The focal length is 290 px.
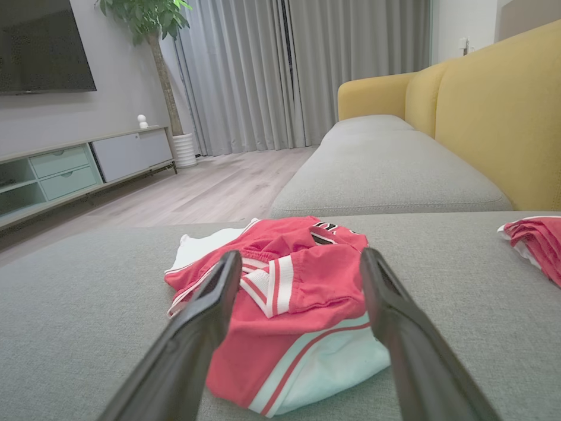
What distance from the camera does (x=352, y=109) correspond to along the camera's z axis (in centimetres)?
269.5

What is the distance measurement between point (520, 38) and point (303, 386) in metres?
0.944

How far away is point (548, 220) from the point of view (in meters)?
0.269

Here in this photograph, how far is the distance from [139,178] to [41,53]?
132.2 cm

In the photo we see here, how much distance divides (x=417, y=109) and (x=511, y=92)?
1350 millimetres

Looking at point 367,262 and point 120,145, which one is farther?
point 120,145

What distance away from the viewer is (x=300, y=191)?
29.05 inches

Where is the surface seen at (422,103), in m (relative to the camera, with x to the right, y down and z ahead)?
(0.827, -0.621, 1.698)

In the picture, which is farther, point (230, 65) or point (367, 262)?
point (230, 65)

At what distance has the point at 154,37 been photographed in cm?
317.0

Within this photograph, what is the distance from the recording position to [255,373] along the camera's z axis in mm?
180

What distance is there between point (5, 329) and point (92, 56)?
307.2 centimetres

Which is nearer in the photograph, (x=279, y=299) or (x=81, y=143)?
(x=279, y=299)

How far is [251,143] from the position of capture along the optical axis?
400.1 cm

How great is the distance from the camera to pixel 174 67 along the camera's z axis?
3.801m

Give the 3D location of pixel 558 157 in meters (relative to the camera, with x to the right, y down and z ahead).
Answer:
(0.499, -0.098, 0.492)

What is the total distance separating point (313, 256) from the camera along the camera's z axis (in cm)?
21.8

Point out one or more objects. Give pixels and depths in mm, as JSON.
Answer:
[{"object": "jersey", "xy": [284, 288], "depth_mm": 208}]
